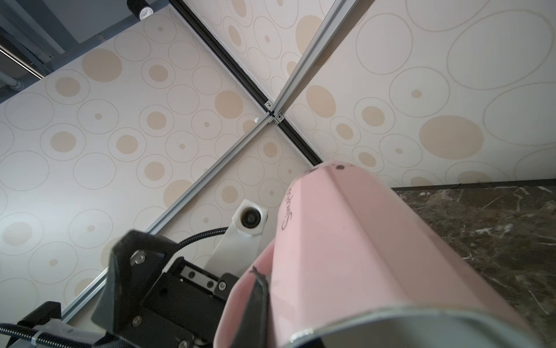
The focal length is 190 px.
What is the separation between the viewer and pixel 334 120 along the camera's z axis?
0.591m

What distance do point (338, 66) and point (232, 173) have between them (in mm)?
463

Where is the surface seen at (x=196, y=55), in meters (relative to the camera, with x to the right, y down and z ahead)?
(-0.301, -0.401, 0.713)

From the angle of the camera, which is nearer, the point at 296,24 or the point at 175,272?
the point at 175,272

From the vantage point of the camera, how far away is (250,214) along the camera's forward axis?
0.218 meters

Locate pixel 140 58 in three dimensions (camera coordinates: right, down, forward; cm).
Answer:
(-46.6, -36.1, 65.4)

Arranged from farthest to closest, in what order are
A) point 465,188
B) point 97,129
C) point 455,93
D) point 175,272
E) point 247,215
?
point 97,129
point 465,188
point 455,93
point 247,215
point 175,272

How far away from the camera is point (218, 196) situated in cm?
68.5

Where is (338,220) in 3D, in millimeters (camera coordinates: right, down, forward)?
(23, 17, 75)

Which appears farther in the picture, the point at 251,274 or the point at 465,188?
the point at 465,188

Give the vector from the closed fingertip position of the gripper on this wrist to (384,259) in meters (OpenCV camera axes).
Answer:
(0.032, -0.027, -0.037)

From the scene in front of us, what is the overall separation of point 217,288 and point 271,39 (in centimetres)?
57.4

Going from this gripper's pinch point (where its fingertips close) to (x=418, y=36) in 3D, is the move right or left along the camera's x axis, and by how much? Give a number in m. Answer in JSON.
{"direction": "right", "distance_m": 0.236}

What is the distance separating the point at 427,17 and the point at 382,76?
0.115 m

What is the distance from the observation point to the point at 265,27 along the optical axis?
526 mm

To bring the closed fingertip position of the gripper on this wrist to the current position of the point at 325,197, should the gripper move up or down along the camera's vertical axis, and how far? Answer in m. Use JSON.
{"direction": "up", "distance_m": 0.040}

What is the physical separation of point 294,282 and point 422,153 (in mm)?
529

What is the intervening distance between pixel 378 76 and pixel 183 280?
0.477m

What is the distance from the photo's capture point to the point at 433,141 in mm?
427

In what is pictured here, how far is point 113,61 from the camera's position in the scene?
24.76 inches

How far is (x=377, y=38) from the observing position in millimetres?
366

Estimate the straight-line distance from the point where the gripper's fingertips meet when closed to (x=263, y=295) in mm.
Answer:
21

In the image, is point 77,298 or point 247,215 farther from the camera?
point 77,298

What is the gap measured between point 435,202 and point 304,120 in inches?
16.98

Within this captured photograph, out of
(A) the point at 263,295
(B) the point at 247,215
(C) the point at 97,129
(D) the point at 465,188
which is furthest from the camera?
(C) the point at 97,129

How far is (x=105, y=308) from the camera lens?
129 millimetres

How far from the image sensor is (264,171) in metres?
0.749
